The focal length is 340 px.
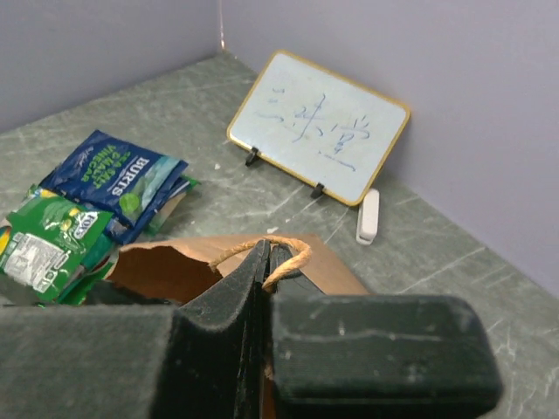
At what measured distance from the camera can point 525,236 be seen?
572mm

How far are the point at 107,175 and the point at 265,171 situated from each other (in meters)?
0.280

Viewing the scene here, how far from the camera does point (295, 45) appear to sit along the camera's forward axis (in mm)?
742

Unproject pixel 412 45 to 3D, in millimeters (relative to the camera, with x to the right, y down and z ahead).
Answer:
(207, -263, 555)

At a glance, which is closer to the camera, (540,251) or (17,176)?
(540,251)

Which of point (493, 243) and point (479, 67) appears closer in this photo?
point (479, 67)

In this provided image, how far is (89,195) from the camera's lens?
1.746 feet

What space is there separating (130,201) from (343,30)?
48.4cm

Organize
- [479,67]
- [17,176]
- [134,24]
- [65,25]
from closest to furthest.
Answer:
[479,67], [17,176], [65,25], [134,24]

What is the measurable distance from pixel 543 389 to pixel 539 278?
0.183 m

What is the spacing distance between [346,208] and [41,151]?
58.9 cm

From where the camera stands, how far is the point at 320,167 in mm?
640

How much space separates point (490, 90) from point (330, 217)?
0.319 meters

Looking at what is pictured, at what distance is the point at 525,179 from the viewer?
0.527m

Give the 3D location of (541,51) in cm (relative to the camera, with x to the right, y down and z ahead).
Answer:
(32.6, -19.9, 43.2)

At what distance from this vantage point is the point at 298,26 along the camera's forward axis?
711 mm

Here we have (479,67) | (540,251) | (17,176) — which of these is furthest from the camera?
(17,176)

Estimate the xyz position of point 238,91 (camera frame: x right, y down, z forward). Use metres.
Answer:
(-0.115, -0.277, 0.820)

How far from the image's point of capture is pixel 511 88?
0.480 meters

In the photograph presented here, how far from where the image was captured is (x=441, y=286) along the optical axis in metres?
0.571

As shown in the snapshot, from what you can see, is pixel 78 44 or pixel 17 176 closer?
pixel 17 176

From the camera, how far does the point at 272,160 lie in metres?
0.659

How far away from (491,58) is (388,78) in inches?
6.98
